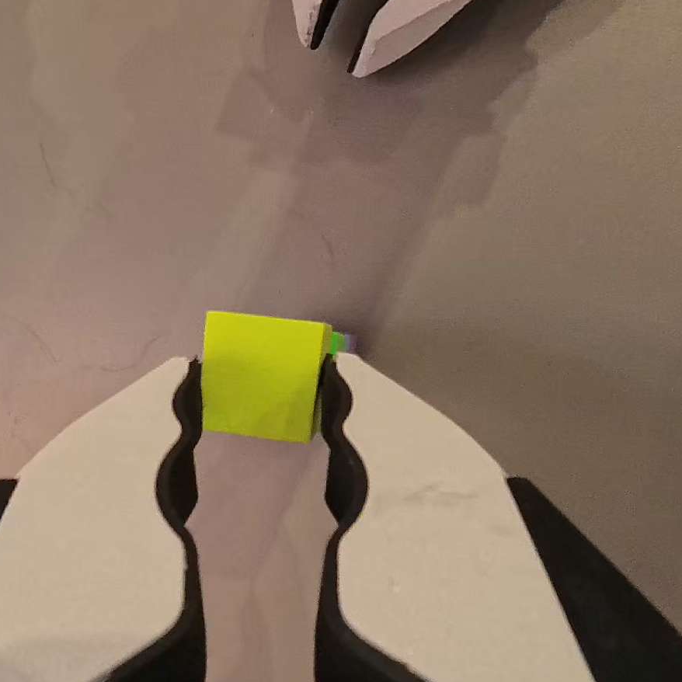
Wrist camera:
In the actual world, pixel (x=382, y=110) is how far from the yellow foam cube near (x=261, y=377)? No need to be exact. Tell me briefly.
About 0.13 m apart.

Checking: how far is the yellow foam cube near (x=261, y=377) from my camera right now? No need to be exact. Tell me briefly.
0.13 m.

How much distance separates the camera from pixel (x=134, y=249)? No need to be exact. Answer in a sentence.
It's about 0.24 m away.

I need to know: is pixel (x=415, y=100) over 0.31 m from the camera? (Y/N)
N.

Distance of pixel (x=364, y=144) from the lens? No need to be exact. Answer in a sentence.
It's about 0.23 m away.

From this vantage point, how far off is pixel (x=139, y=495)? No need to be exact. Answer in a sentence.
That's 0.08 m.

